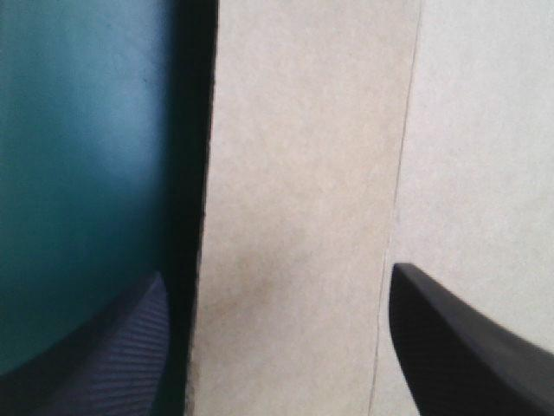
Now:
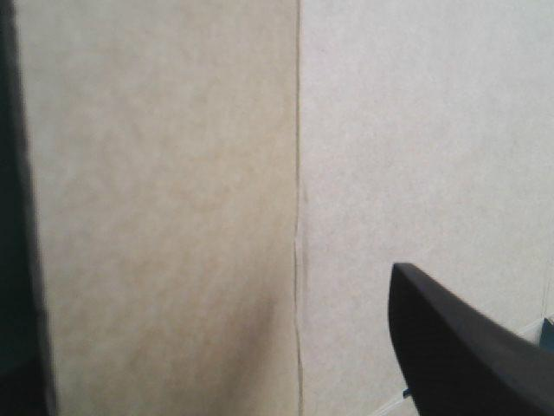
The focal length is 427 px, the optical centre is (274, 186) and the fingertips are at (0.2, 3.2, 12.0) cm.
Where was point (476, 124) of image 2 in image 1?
[537, 177]
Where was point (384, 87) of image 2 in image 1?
[467, 139]
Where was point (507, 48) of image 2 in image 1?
out of view
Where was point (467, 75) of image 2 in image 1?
[534, 136]
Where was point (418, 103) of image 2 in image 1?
[492, 154]
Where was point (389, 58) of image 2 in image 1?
[473, 116]
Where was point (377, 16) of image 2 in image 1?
[467, 84]
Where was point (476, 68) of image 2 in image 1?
[541, 131]
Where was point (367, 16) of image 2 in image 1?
[460, 83]
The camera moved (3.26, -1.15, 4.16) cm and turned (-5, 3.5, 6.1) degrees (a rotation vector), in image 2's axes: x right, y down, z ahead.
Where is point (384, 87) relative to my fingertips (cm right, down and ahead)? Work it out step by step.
Match in image 1: (467, 139)
Lens distortion: small
With the camera's turn undone = (467, 139) rotated by (5, -3.5, -6.1) degrees = (431, 84)
Disparity in x = 431 − 384 = 47 px
Pixels from centre = 431 − 274 = 157 px
Depth = (focal length × move right − pixels from centre × move ahead) / disparity = (427 × 3.26 − 157 × 4.16) / 47 = (1392.02 − 653.12) / 47 = 738.9 / 47 = 15.7 cm
Right of the camera = (x − centre x) × depth / focal length = (384 − 274) × 15.7 / 427 = 4.0 cm
Down from the camera = (y − centre y) × depth / focal length = (87 − 186) × 15.7 / 427 = -3.6 cm
Offset = (right, down, depth) − fingertips = (4.0, -3.6, 15.7) − (0.2, 3.2, 12.0) = (3.8, -6.8, 3.7) cm
Between the fingers? no
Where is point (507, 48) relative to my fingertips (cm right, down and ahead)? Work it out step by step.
Match in image 1: out of view, so can't triangulate
Estimated depth ≈ 19.1 cm
Right of the camera = (x − centre x) × depth / focal length = (507 − 274) × 19.1 / 427 = 10.4 cm
Down from the camera = (y − centre y) × depth / focal length = (48 − 186) × 19.1 / 427 = -6.2 cm
Offset = (right, down, depth) − fingertips = (10.4, -6.2, 19.1) − (0.2, 3.2, 12.0) = (10.2, -9.4, 7.1) cm
Between the fingers? no
